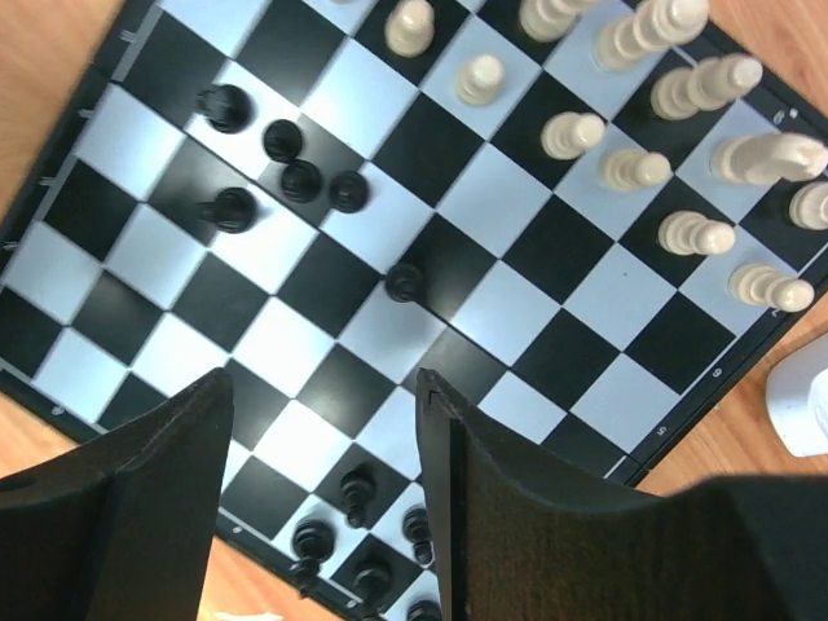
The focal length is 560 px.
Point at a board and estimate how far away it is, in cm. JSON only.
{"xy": [589, 333], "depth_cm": 22.1}
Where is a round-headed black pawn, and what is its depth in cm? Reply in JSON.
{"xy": [283, 141], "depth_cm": 20.3}
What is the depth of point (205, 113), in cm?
19.1
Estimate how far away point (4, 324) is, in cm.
23.5
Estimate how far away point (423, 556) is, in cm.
23.8
